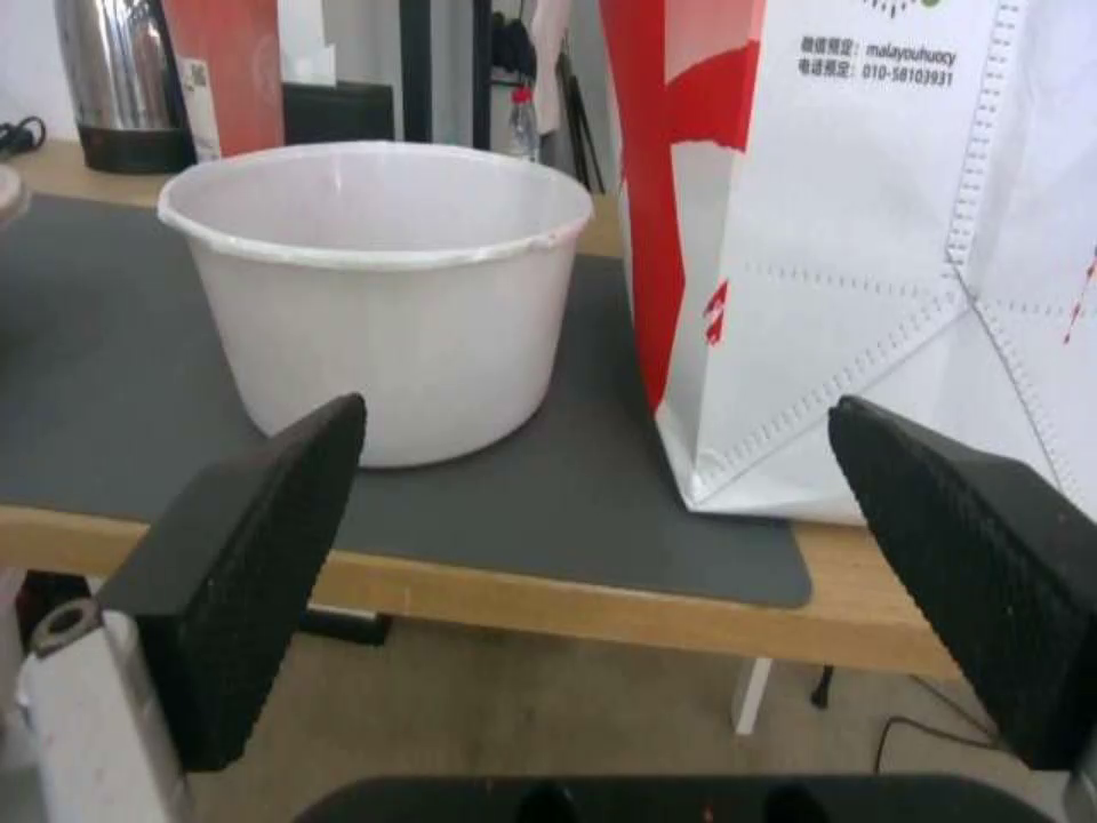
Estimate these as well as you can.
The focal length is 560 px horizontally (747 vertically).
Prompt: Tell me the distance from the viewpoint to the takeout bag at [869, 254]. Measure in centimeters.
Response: 27.1 cm.

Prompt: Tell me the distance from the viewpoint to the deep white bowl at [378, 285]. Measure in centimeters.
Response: 26.4 cm.

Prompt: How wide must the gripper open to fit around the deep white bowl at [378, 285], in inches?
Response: 7.8 in.

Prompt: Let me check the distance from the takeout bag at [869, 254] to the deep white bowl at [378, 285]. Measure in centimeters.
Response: 23.9 cm.

